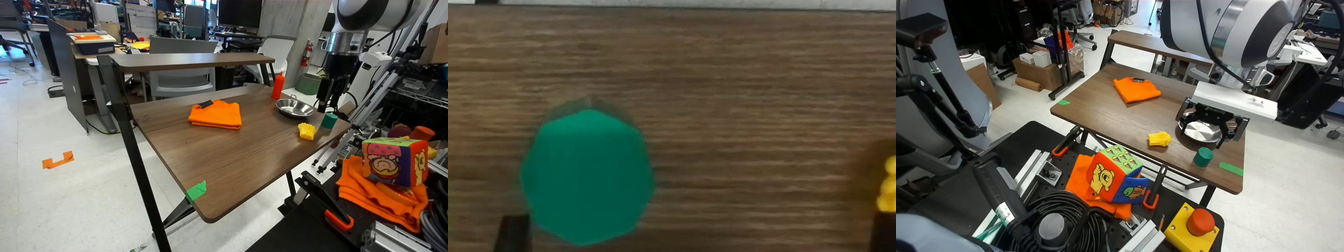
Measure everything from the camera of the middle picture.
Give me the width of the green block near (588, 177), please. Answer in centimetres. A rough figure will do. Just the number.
4
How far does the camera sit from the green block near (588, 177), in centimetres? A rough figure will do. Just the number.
17
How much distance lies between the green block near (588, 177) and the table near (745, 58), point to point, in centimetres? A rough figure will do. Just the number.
8
